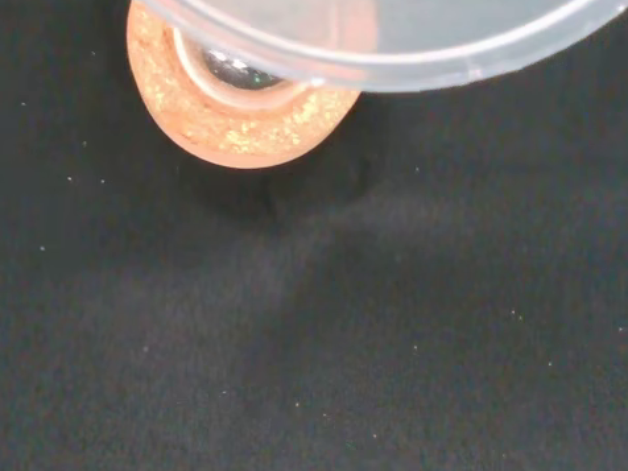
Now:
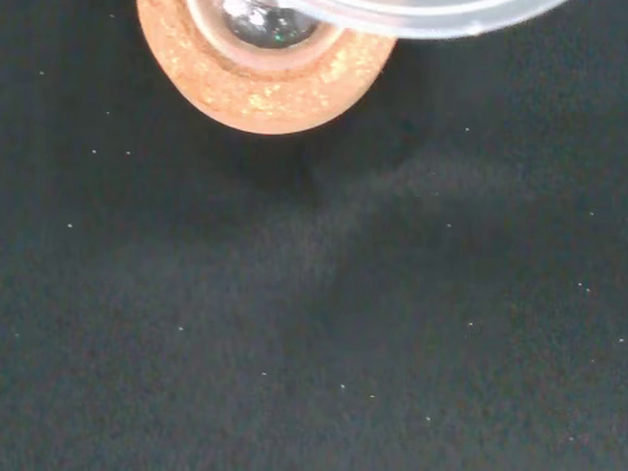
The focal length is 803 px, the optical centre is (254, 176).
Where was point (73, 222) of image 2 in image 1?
[47, 244]
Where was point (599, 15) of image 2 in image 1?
[533, 73]
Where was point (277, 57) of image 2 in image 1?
[255, 98]
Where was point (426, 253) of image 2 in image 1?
[377, 282]
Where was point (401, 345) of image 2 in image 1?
[353, 366]
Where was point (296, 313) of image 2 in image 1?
[256, 335]
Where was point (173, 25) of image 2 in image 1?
[160, 64]
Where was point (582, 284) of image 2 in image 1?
[515, 313]
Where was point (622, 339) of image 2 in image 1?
[550, 363]
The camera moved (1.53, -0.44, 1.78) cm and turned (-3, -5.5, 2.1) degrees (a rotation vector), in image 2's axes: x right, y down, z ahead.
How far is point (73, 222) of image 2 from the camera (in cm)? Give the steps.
In image 1: (47, 244)
Lens distortion: small
Corrected for the turn = (47, 244) rotated by (3, 5.5, -2.1) degrees = (130, 207)
Parallax in x = 130 − 73 = 57 px
Pixels from centre = 130 − 254 = -124 px
Depth = (focal length × move right − pixels from centre × move ahead) / parallax = (803 × 1.53 − (-124) × 1.78) / 57 = (1228.59 − (-220.72)) / 57 = 1449.31 / 57 = 25.4 cm
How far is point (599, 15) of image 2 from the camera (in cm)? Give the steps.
In image 1: (533, 73)
Lens distortion: small
Corrected for the turn = (533, 73) rotated by (3, 5.5, -2.1) degrees = (621, 13)
Parallax in x = 621 − 599 = 22 px
Pixels from centre = 621 − 254 = 367 px
Depth = (focal length × move right − pixels from centre × move ahead) / parallax = (803 × 1.53 − 367 × 1.78) / 22 = (1228.59 − 653.26) / 22 = 575.33 / 22 = 26.2 cm
